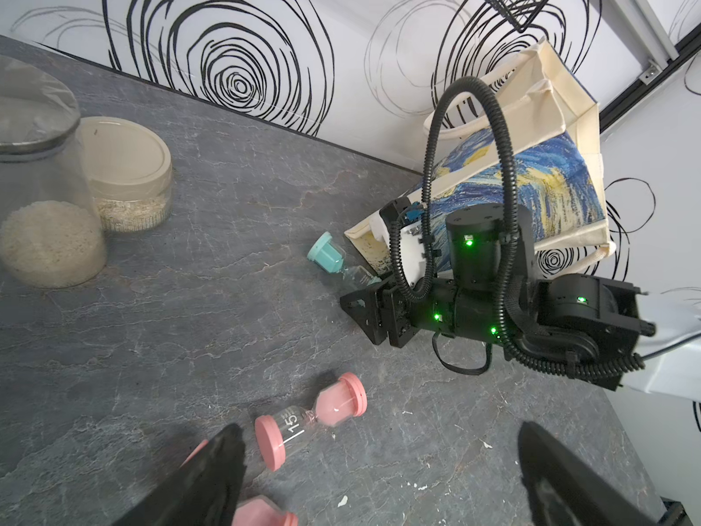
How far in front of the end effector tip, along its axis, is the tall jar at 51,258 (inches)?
5.8 in.
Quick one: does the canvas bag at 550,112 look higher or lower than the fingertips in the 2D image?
Higher.
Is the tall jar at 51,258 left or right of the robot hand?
Left.
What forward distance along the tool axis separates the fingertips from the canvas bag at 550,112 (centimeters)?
26.0 cm.
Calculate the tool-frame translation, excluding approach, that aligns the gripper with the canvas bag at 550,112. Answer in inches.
Right by 6.6 in, up by 3.3 in.
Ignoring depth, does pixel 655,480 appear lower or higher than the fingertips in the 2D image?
Lower.
